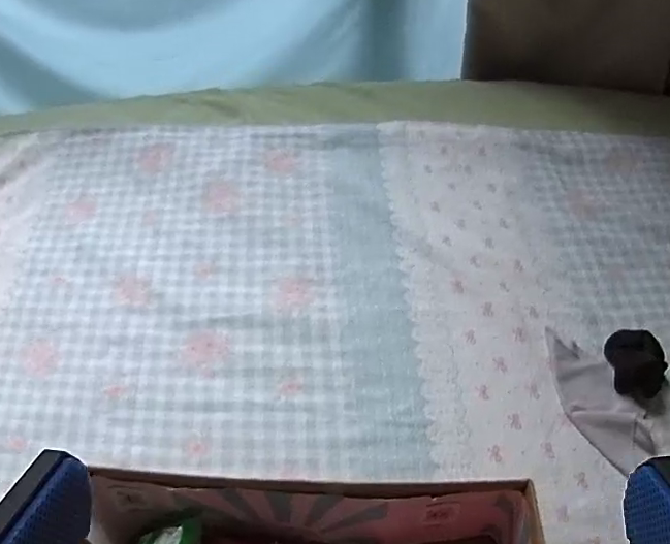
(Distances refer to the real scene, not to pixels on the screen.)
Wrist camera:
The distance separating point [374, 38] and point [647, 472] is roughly 42.5 in.
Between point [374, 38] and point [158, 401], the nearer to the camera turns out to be point [158, 401].
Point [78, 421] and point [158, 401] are 3.1 in apart.
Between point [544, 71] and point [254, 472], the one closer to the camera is point [254, 472].
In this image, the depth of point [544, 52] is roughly 34.6 in.
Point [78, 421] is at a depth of 21.2 in.
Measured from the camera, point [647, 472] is 3.8 in away.
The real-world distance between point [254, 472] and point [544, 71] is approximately 28.8 in.
